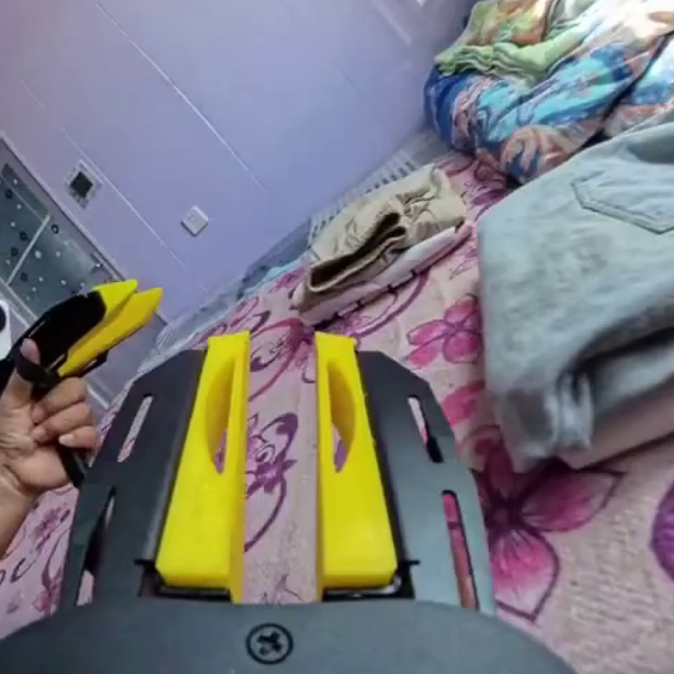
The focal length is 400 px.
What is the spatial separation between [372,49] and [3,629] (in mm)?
1869

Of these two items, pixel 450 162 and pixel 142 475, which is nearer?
pixel 142 475

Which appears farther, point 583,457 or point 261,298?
point 261,298

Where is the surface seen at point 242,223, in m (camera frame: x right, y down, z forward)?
(-0.380, -0.464, 1.549)

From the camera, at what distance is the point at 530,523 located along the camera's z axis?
7.55 inches

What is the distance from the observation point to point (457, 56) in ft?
2.774

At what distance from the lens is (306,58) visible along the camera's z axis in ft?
4.058

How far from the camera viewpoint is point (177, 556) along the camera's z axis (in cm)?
5.8

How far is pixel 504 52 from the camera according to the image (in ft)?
1.885

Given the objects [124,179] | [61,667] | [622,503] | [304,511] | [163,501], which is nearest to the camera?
[61,667]

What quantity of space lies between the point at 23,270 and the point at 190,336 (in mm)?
1357

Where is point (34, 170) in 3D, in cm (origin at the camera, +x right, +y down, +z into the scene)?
(-141.3, -81.2, 143.5)

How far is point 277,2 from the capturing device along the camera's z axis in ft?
3.718

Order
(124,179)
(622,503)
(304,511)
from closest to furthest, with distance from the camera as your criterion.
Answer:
(622,503) < (304,511) < (124,179)

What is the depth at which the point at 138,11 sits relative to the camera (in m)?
1.116

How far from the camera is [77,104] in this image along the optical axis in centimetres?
128.9

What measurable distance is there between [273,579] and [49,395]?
21.7 centimetres

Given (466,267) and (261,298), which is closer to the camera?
(466,267)

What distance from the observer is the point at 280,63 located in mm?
1245

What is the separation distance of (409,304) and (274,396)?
0.706 ft

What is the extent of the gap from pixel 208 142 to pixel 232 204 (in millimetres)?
267

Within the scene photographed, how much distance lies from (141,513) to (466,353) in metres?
0.319

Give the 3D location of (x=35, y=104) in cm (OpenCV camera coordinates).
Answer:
(-132.0, -107.4, 127.1)
